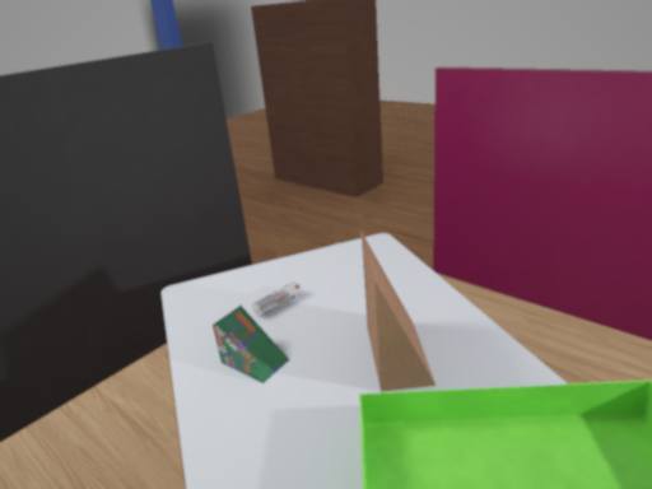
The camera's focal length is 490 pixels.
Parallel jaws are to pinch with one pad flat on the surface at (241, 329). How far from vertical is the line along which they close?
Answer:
roughly 39°
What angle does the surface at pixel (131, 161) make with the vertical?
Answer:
roughly 0°
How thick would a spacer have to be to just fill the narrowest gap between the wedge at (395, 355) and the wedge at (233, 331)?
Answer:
roughly 9 cm
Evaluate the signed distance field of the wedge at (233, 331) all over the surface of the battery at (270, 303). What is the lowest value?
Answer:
roughly 5 cm
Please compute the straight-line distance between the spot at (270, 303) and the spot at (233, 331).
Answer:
roughly 10 cm
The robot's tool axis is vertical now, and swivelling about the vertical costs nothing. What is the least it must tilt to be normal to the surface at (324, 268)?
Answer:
roughly 0°
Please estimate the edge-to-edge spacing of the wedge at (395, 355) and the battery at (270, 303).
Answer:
roughly 12 cm
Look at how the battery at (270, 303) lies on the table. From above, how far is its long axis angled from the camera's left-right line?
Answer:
roughly 43°
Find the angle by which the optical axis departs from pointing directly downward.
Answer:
roughly 63°
